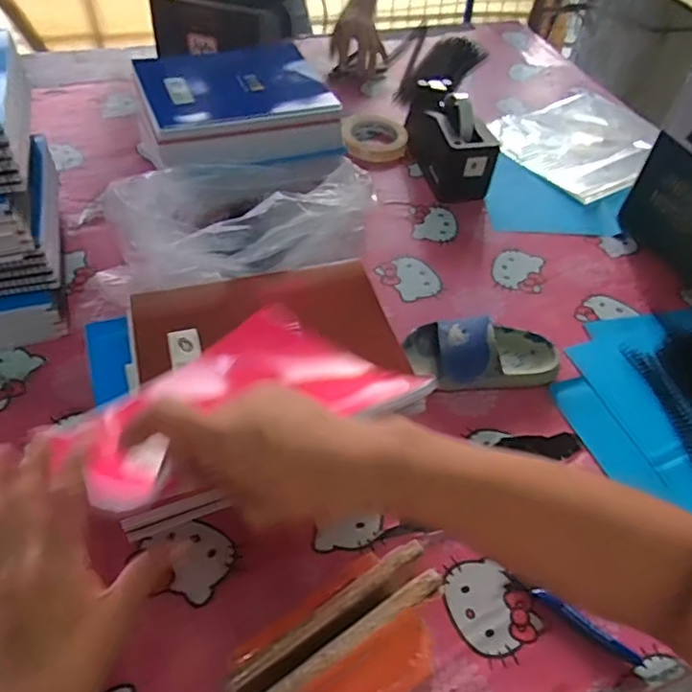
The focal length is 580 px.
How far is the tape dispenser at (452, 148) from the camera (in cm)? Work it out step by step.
Opposite edges: (416, 83), (482, 199)
True size ≈ 20.5 cm
Size in the image = √((482 - 416)² + (199 - 83)²) = 133 px
Depth = focal length · true size / size in the image = 580 · 20.5 / 133 = 89.4 cm
